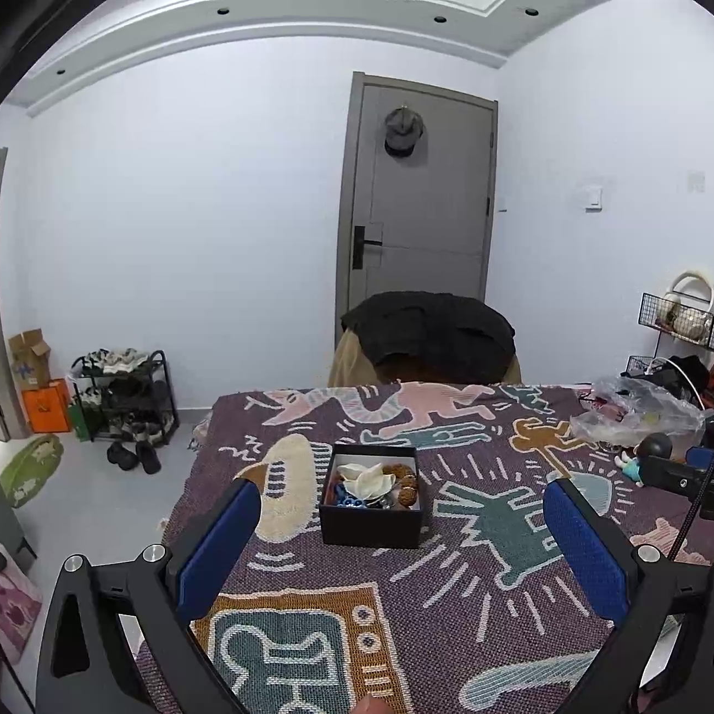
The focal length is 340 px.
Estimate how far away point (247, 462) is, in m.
0.442
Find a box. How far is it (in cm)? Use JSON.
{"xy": [343, 526], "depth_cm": 31.8}
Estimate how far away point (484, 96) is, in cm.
145.4
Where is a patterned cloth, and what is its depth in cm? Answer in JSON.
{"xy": [480, 618], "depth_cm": 25.2}
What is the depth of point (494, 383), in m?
0.895
